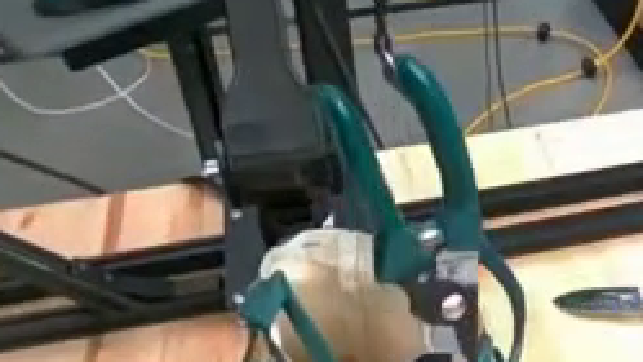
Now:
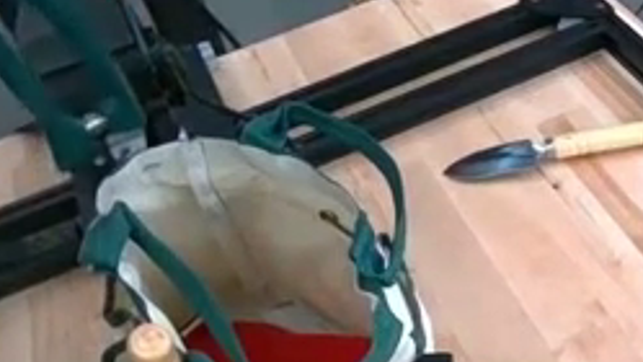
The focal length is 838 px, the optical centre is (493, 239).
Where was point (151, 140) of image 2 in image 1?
[312, 221]
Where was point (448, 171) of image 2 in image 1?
[557, 301]
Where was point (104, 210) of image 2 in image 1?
[265, 275]
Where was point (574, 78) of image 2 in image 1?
out of view
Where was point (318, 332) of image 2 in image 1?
out of view
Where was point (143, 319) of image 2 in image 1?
out of view
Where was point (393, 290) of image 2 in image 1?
out of view
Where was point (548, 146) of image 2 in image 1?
out of view
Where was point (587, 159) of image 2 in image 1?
out of view
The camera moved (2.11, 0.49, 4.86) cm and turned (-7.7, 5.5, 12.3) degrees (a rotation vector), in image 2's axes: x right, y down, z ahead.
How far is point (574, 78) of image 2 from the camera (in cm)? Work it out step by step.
Match in image 1: out of view, so can't triangulate
Estimated depth ~ 67.5 cm
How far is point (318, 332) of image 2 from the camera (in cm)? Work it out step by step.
Match in image 1: out of view, so can't triangulate
Estimated depth ~ 49.7 cm
